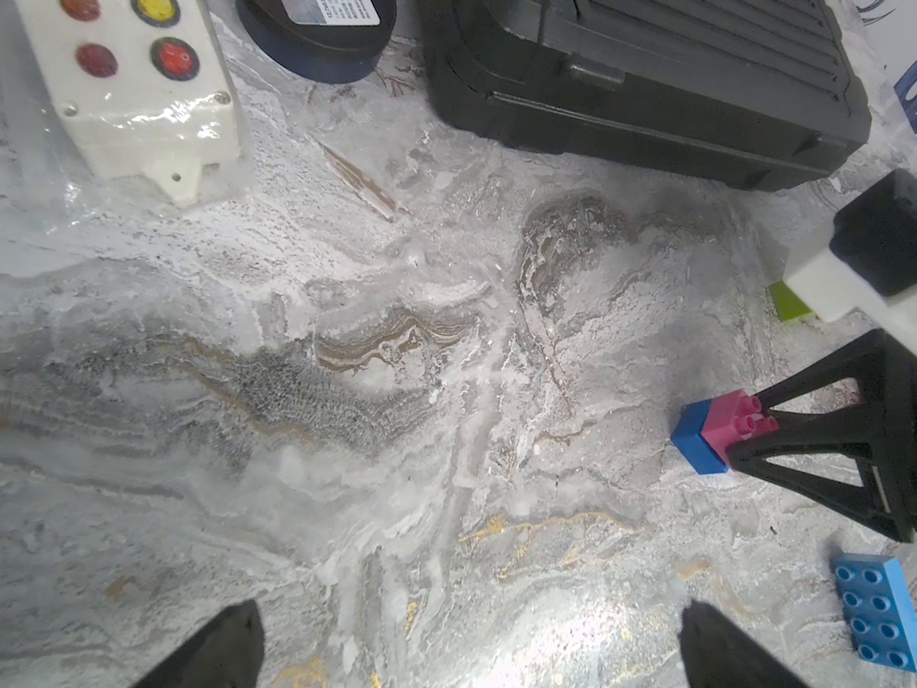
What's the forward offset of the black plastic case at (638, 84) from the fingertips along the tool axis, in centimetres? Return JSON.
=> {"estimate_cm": 22.3}
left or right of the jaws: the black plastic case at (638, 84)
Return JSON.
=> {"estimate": "right"}
